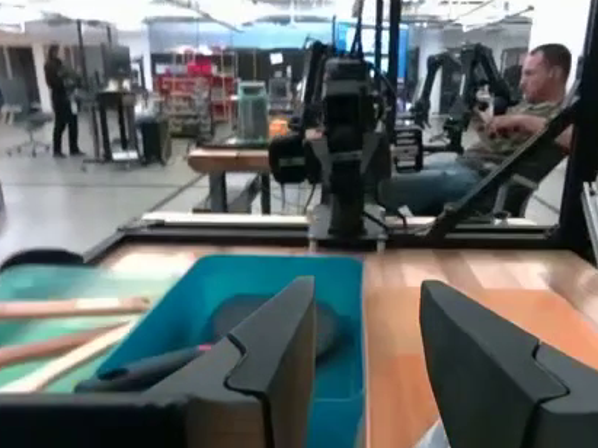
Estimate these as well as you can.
Tell me how far it is between the spot at (24,92) and the spot at (351,185). In millimeters, please. Digits only.

4812

Give an estimate of the distance between the spot at (117,38) and the spot at (130,314). In millimeters, please. Digits only.

4532

For this image, determine the depth of the spot at (329,394). In millimeters, please. Digits only.

411

